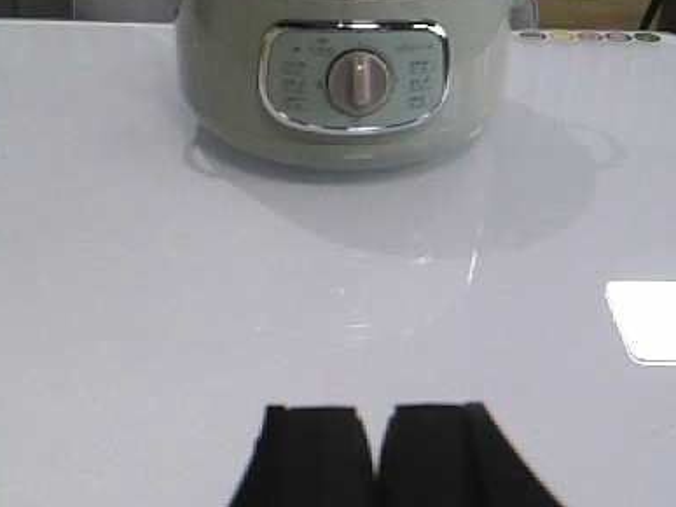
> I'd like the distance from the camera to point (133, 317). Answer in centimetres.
The depth is 48.1 cm.
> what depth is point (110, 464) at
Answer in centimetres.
39.8 cm from the camera.
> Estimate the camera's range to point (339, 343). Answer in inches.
Point (339, 343) sits about 18.2 in away.
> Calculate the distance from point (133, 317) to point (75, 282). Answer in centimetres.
Approximately 5.0 cm.
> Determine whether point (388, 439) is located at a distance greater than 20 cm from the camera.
no
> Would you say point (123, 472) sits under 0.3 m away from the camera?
no
